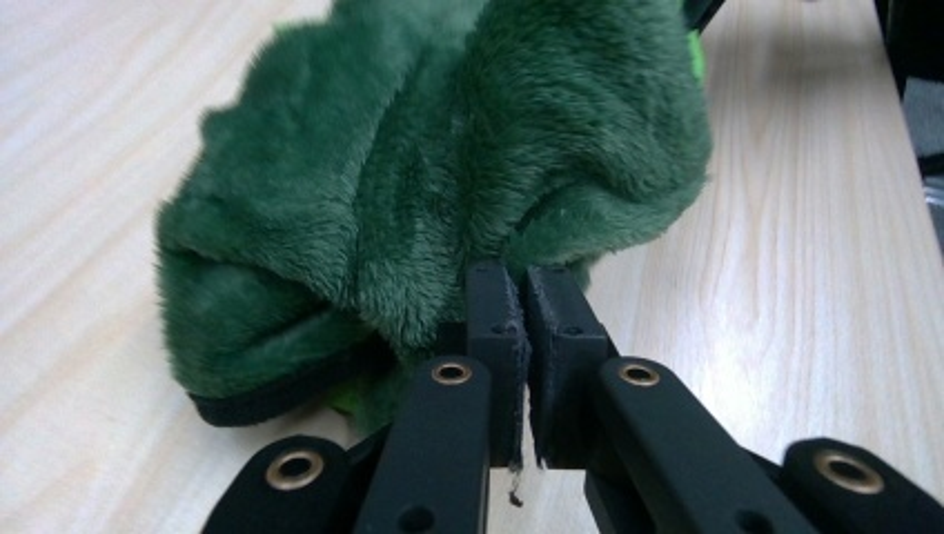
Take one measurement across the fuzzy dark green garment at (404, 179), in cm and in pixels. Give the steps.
Actual size ≈ 12.3 cm
Endpoints: (158, 219), (707, 131)
Size in pixels = √((707 - 158)² + (219 - 131)²) = 556 px
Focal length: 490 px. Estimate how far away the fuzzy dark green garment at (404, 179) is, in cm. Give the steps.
Depth = focal length × actual size / size in pixels = 490 × 12.3 / 556 = 10.8 cm
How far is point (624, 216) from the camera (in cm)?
9.5
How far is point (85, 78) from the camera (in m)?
0.23
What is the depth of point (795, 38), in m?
0.27
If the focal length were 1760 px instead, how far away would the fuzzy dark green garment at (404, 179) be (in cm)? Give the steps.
Depth = focal length × actual size / size in pixels = 1760 × 12.3 / 556 = 38.9 cm
